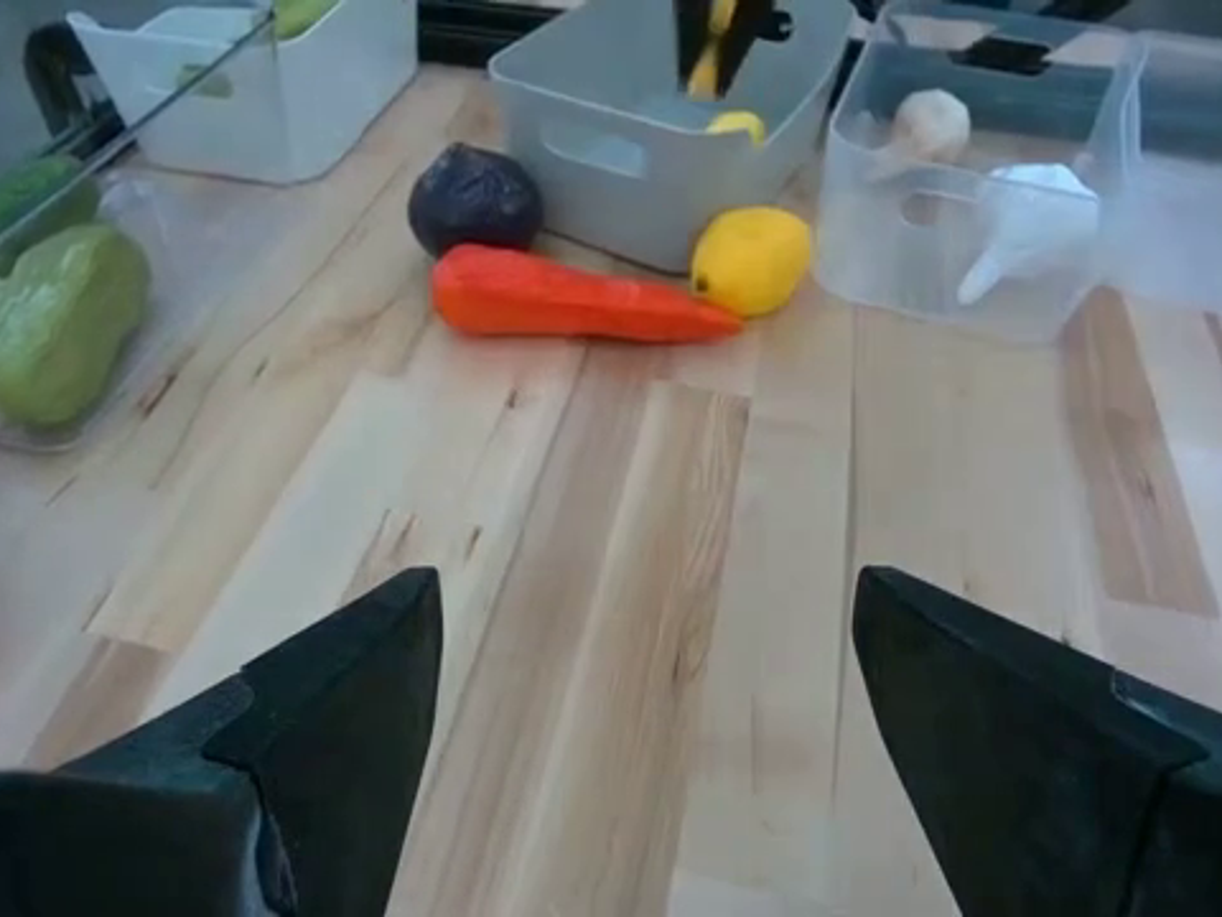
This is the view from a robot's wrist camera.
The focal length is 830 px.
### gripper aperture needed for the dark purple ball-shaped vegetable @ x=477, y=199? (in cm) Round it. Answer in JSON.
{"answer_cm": 6}

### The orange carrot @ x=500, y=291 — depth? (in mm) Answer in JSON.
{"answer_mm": 370}

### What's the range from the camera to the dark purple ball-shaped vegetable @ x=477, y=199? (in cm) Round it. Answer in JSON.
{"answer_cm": 39}

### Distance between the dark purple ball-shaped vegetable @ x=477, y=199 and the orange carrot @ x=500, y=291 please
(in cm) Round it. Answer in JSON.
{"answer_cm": 5}

